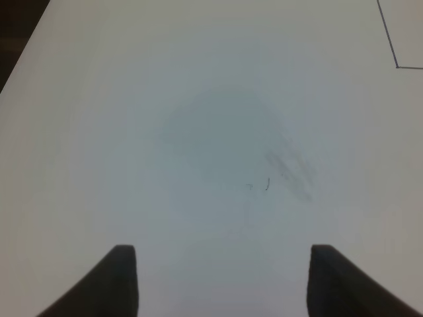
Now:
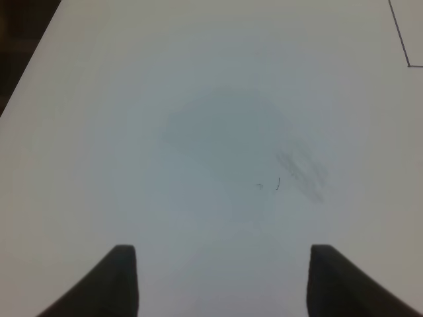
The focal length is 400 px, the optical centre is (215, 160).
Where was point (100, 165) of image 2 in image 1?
[91, 165]
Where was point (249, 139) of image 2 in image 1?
[240, 139]
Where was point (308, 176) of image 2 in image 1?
[299, 176]
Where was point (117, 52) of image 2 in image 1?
[108, 51]
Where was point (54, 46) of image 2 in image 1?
[44, 45]
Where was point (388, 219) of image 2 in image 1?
[376, 219]
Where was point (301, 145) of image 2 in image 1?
[292, 146]
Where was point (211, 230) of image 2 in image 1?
[203, 230]
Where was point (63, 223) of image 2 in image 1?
[54, 224]
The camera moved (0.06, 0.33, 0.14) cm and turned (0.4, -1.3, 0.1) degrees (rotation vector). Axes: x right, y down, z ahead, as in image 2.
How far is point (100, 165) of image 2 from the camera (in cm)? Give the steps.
In image 1: (91, 165)
Lens distortion: small
Corrected for the turn = (91, 165) rotated by (-0.4, 1.3, -0.1) degrees = (101, 168)
Parallax in y = 168 - 165 = 3 px, too small to triangulate
Estimated depth ≈ 42.0 cm
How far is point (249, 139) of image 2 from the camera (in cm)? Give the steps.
In image 1: (240, 139)
Lens distortion: small
Corrected for the turn = (240, 139) rotated by (-0.4, 1.3, -0.1) degrees = (249, 142)
Parallax in y = 142 - 139 = 3 px, too small to triangulate
Estimated depth ≈ 43.8 cm
